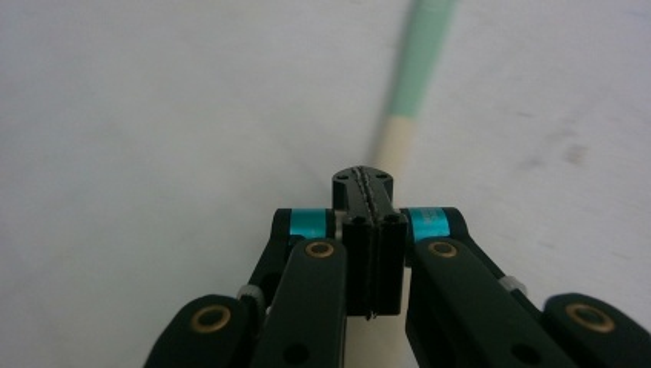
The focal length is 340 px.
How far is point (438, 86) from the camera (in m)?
0.14
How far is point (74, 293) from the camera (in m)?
0.11
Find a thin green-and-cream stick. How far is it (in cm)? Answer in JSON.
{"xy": [398, 144], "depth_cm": 13.2}
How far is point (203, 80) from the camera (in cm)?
14.2
